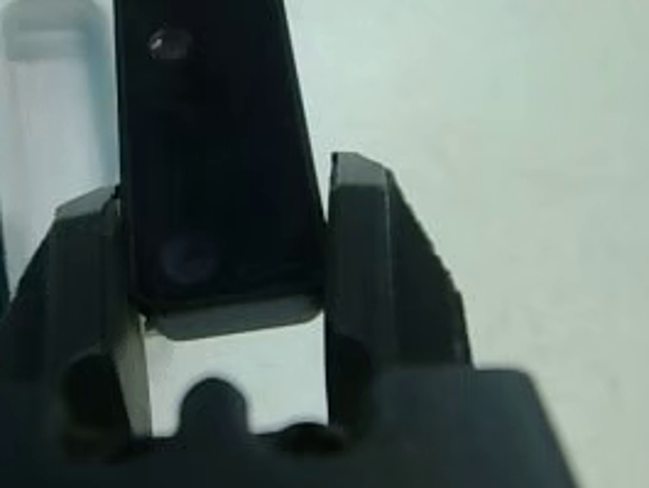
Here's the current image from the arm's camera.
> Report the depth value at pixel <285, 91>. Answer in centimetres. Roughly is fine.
Roughly 12 centimetres.
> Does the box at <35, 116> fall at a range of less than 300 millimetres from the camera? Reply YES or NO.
YES
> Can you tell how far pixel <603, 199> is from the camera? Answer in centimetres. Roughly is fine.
Looks like 28 centimetres.
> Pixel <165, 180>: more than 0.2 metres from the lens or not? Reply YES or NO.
NO
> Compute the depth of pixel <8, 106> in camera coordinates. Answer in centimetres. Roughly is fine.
It's roughly 19 centimetres from the lens.
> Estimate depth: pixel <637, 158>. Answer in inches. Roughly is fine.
I'd say 11 inches.
